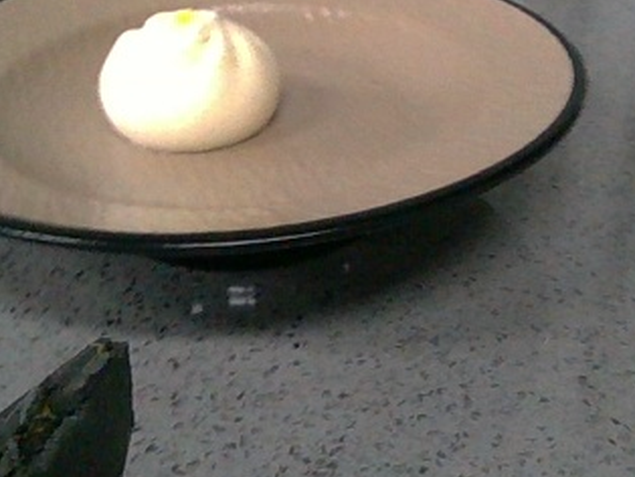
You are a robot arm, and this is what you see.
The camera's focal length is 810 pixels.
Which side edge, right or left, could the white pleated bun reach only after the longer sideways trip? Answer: right
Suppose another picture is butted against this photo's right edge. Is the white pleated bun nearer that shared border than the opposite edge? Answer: no
